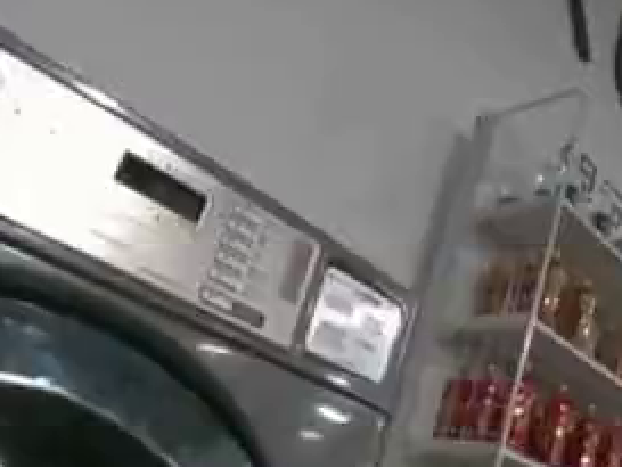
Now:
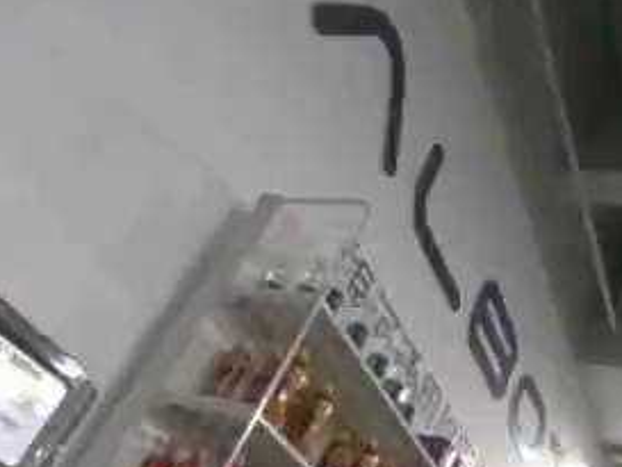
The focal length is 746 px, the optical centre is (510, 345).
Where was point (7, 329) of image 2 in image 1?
[349, 267]
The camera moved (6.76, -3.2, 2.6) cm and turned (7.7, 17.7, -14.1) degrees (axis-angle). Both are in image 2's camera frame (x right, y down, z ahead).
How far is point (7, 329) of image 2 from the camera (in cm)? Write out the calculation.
Match in image 1: (349, 267)
Lens distortion: too large to triangulate
Estimated depth ≈ 60.7 cm
